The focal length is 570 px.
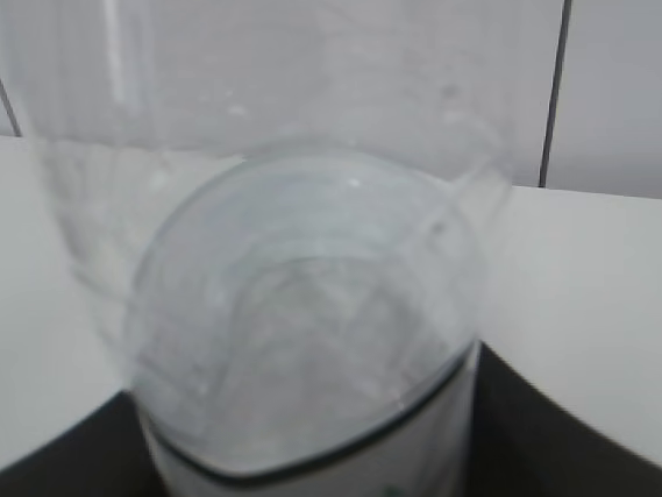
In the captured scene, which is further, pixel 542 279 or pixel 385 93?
pixel 385 93

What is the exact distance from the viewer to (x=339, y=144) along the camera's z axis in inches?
13.34

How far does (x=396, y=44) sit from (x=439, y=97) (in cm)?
4.0

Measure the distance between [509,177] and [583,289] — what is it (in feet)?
0.34

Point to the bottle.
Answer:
[303, 317]

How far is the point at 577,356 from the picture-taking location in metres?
0.24

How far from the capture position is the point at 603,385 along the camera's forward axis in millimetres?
224

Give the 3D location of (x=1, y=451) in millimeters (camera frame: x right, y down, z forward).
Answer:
(-128, 79, 227)

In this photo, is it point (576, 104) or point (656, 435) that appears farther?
point (576, 104)

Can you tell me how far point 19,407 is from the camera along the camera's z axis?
0.24 metres

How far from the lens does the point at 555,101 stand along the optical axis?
324 millimetres

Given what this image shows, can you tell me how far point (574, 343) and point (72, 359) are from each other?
0.721 ft

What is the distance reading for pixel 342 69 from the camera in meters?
0.32

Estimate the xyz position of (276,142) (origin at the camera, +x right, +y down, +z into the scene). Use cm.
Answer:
(-3.3, -6.4, 34.3)

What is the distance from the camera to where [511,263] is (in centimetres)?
28.6

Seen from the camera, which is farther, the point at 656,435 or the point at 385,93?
the point at 385,93

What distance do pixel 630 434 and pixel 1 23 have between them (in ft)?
1.51

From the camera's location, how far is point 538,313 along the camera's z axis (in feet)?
0.84
